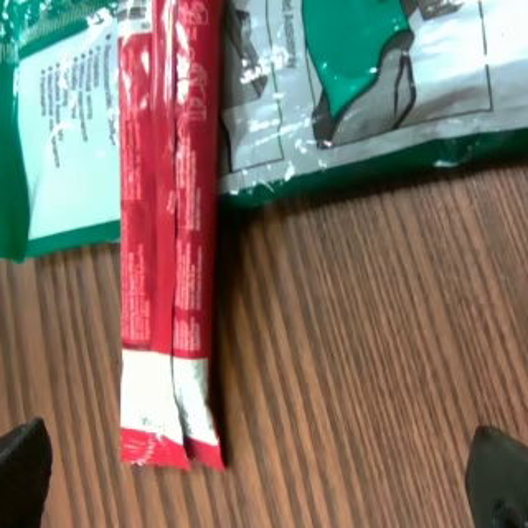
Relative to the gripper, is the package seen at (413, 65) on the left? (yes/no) No
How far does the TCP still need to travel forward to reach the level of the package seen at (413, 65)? About 0.049m
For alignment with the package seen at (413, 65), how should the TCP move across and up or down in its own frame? Right 0.033m, then up 0.061m
